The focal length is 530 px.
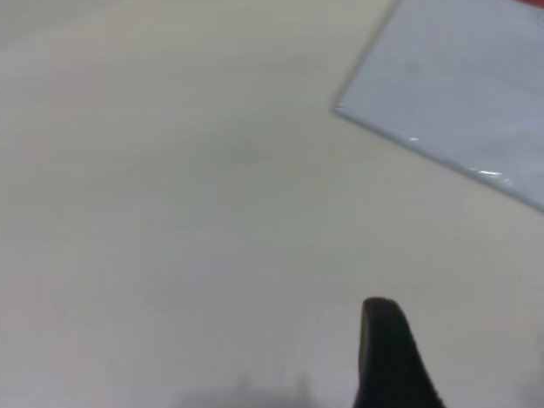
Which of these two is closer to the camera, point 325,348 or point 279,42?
point 325,348

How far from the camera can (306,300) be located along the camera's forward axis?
1.574ft

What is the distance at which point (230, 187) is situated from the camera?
1.707ft

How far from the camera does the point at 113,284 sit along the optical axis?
1.592 feet

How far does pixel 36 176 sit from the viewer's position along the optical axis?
52.4cm

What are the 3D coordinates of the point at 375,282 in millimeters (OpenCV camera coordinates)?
(95, 72, 486)

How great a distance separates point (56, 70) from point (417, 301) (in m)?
0.43

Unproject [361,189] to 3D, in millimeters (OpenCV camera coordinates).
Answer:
(88, -14, 519)

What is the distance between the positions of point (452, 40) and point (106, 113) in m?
0.37

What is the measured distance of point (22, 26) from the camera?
584 mm

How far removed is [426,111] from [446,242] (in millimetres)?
139

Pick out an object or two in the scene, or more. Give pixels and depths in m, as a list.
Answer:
- bag (464, 92): 0.555 m

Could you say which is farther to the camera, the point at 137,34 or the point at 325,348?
the point at 137,34

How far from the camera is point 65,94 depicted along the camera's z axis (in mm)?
555

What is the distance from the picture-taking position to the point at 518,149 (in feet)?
1.75

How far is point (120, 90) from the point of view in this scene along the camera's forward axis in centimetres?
55.7

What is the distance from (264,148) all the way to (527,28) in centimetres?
31.7

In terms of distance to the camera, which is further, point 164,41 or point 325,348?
point 164,41
